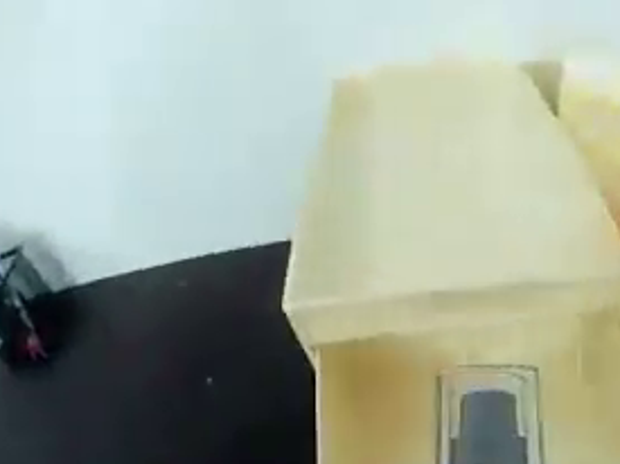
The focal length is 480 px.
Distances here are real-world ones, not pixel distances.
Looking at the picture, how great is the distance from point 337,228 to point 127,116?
256mm

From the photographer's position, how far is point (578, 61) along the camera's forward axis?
0.240 meters

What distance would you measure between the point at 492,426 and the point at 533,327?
9.7 cm

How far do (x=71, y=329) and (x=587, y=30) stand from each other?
525 mm

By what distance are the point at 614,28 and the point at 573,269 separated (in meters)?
0.232

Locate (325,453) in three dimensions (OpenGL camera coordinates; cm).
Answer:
(0.3, -8.0, -16.2)

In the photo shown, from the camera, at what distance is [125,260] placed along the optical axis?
477 millimetres

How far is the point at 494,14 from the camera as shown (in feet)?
0.944

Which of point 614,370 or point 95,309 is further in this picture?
point 95,309

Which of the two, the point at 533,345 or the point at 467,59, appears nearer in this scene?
the point at 533,345

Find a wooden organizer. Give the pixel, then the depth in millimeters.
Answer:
[431, 181], 217 millimeters

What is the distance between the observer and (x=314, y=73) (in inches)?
13.27

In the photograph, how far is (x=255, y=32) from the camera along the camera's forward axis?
0.320m

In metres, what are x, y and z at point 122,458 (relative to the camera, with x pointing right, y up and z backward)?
(-0.156, -0.155, -0.320)

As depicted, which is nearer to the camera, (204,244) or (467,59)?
(467,59)

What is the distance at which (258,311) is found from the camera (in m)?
0.386

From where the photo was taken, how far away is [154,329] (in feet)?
1.341

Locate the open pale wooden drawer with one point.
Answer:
(391, 462)

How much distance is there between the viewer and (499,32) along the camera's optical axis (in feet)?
0.970
